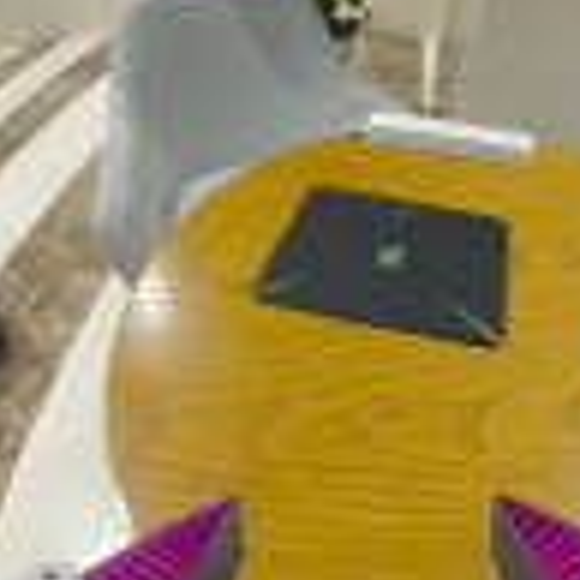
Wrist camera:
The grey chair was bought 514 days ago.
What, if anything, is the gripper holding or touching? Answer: The gripper isn't holding or touching anything.
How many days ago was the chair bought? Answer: 514 days ago
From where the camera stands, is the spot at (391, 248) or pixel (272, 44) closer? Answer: the spot at (391, 248)
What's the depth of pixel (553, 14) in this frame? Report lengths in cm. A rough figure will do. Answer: about 90 cm
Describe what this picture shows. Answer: A round wooden table holds a flat dark mat-like item with green markings and a long white object near the edge, with a grey chair behind it and two magenta-and-grey gripper fingers at the bottom.
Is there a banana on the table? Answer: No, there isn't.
